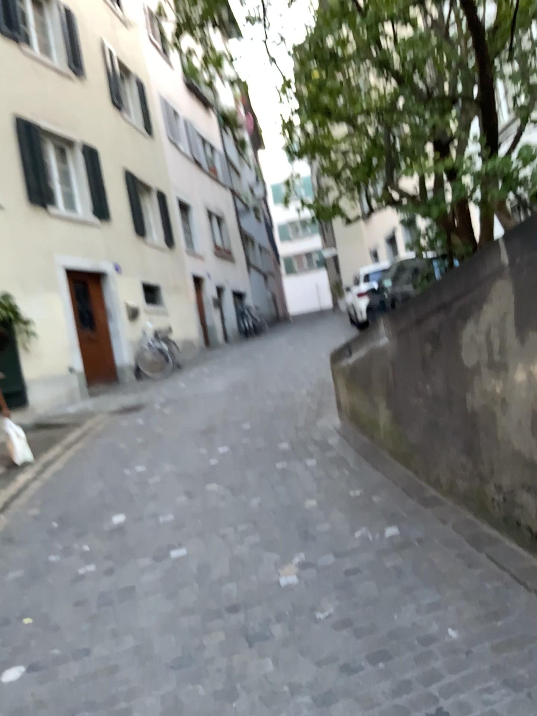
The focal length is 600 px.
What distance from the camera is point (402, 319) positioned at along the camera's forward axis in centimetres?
406

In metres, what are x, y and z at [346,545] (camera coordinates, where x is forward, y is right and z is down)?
(3.14, 0.42, 1.02)

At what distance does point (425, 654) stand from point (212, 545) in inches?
60.7

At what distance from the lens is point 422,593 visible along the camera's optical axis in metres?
2.59

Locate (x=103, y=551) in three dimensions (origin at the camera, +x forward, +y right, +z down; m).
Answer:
(3.67, -1.00, 1.23)

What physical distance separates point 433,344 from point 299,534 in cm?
134

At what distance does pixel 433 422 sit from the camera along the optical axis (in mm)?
3600

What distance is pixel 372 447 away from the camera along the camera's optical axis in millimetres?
4543

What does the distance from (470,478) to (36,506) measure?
336 centimetres

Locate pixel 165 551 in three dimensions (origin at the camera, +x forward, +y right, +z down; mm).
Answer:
(3494, -595, 1169)

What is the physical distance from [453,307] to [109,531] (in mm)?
2586

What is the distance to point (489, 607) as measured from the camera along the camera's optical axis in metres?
2.42

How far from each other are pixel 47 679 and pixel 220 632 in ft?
2.42

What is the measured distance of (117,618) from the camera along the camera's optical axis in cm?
290

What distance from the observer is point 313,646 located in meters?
2.38

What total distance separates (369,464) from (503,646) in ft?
6.95

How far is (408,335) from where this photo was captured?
12.8 feet

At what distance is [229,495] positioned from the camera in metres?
4.24
